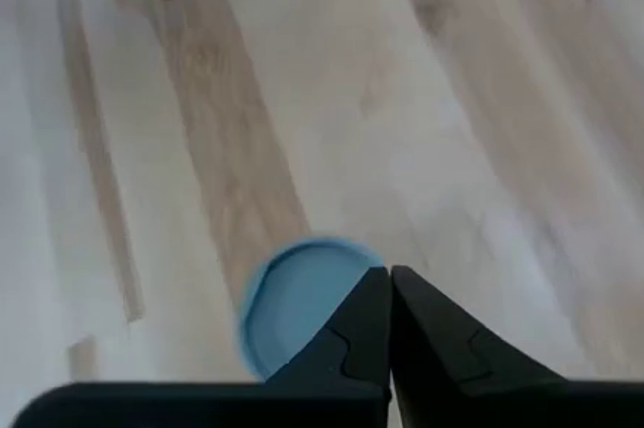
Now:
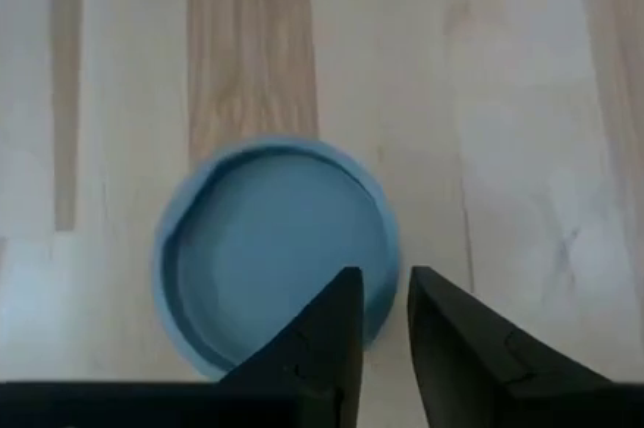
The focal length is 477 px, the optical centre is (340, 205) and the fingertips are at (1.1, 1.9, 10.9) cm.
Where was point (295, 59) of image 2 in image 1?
[271, 157]
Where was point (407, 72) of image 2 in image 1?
[347, 145]
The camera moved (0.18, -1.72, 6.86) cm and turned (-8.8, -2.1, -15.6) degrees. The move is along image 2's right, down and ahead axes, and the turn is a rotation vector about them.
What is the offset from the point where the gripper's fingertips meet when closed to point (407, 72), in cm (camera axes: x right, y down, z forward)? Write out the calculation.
In image 1: (347, 145)
Lens distortion: small
Corrected for the turn = (347, 145) rotated by (8.8, 2.1, 15.6) degrees = (391, 76)
Shift in x = 391 - 407 = -16 px
Pixels from centre = 391 - 340 = 51 px
Depth = (focal length * move right - pixels from centre * move ahead) / shift = (477 * 0.18 - 51 * 6.86) / (-16) = (85.86 - 349.86) / (-16) = -264 / (-16) = 16.5 cm
Right of the camera = (x - centre x) * depth / focal length = (407 - 340) * 16.5 / 477 = 2.3 cm
Down from the camera = (y - centre y) * depth / focal length = (72 - 205) * 16.5 / 477 = -4.6 cm
From the fingertips = (right, down, depth) - fingertips = (2.3, -4.6, 16.5) - (1.1, 1.9, 10.9) = (1.2, -6.5, 5.6) cm
If I closed now, would that point be between the fingertips? no
